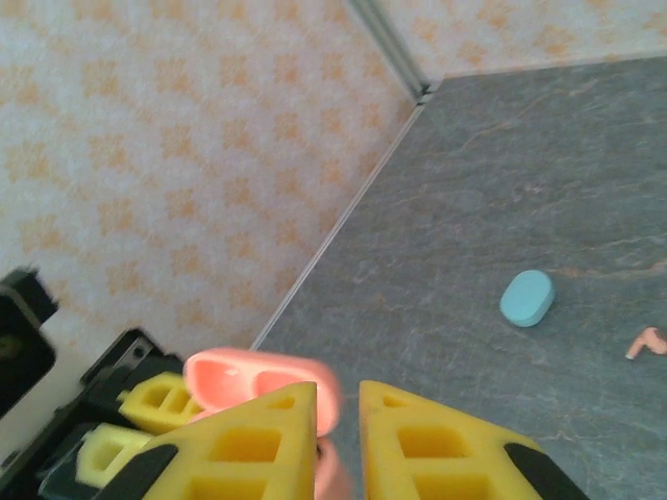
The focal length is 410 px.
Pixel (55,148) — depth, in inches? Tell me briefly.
The depth is 20.9 inches.
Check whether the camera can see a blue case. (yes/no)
yes
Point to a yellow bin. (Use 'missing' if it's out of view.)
missing
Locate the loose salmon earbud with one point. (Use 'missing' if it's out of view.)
(647,342)
